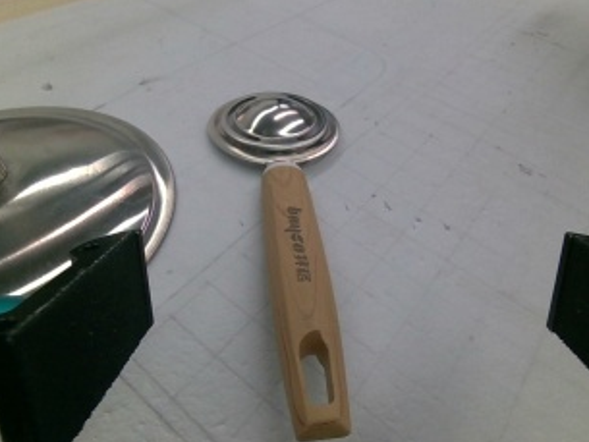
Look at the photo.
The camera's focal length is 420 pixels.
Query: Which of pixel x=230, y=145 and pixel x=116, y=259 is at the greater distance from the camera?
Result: Pixel x=230, y=145 is further.
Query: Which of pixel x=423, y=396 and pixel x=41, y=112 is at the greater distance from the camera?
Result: Pixel x=41, y=112 is further.
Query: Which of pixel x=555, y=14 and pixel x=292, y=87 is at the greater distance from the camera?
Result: Pixel x=555, y=14 is further.
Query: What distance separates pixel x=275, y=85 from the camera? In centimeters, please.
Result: It's roughly 27.5 centimetres from the lens.
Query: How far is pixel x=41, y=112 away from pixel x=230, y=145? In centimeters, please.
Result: Estimated: 10.5 centimetres.
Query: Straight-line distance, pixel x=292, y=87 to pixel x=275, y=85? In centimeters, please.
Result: approx 1.1 centimetres
